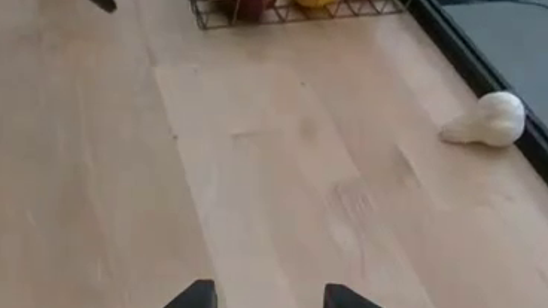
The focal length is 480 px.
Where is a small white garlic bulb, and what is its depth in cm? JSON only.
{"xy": [489, 125], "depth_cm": 40.4}
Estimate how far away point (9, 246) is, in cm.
32.9
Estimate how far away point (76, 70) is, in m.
0.435
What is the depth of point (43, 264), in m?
0.324
